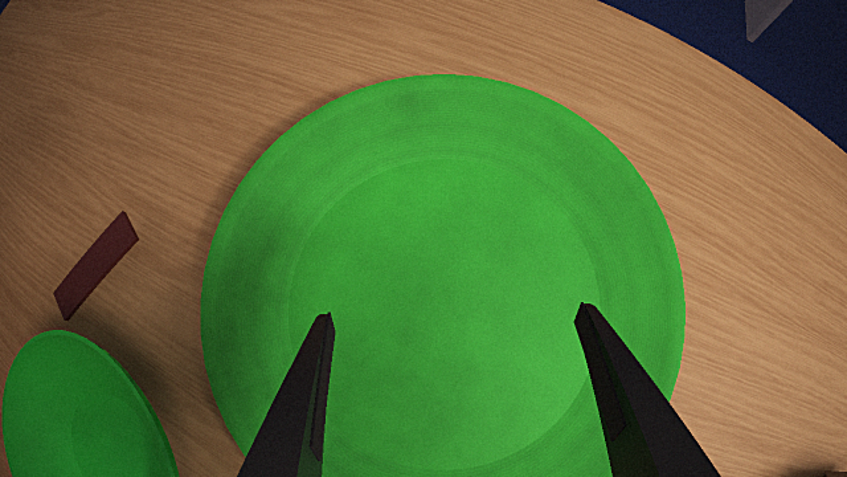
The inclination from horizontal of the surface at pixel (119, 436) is 0 degrees.
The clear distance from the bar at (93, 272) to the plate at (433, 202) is 2.7 in.
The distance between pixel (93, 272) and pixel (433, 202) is 8.7 in.
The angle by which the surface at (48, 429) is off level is 38 degrees.
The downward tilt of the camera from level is 78 degrees.
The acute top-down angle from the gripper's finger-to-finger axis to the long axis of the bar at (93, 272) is 39 degrees.
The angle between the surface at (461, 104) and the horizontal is 20 degrees.
